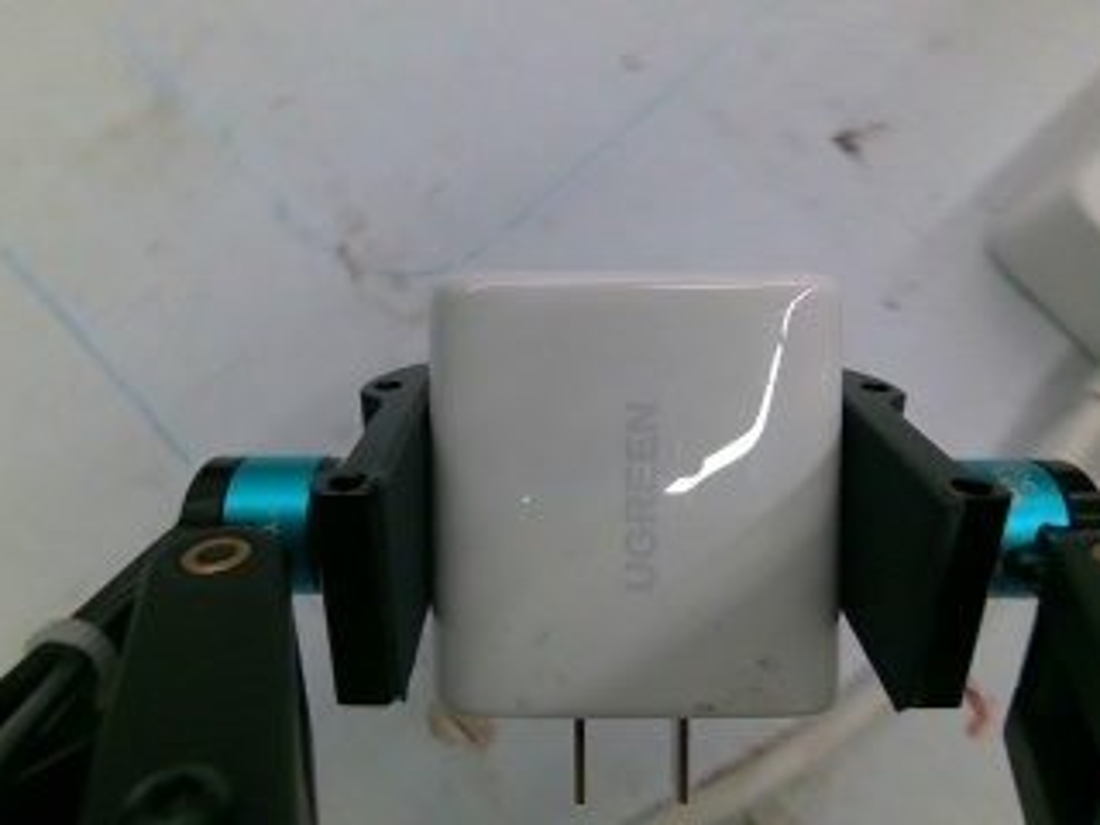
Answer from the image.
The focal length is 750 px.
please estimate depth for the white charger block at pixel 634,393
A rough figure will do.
~0.09m
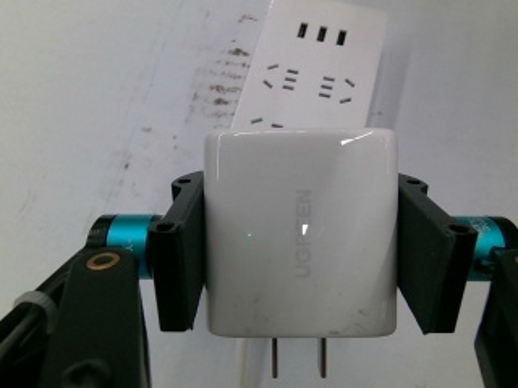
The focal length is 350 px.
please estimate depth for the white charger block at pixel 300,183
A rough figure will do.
~0.09m
